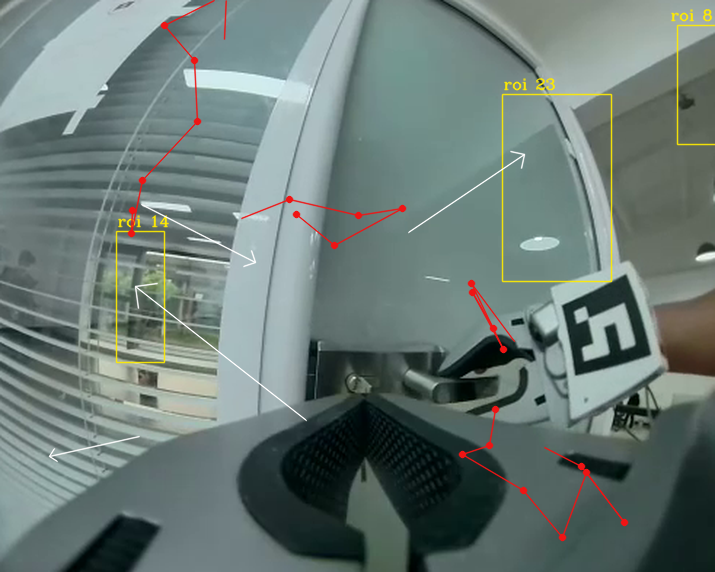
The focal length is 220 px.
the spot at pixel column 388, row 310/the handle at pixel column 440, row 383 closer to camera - The handle at pixel column 440, row 383.
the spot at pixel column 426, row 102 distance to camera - 315 millimetres.
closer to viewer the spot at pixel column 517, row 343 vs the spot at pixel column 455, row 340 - The spot at pixel column 517, row 343.
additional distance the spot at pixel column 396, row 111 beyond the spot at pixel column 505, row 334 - 96 millimetres.
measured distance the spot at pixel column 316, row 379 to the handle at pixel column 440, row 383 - 119 millimetres.
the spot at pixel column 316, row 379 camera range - 199 millimetres.
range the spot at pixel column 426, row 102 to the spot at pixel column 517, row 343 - 409 millimetres.
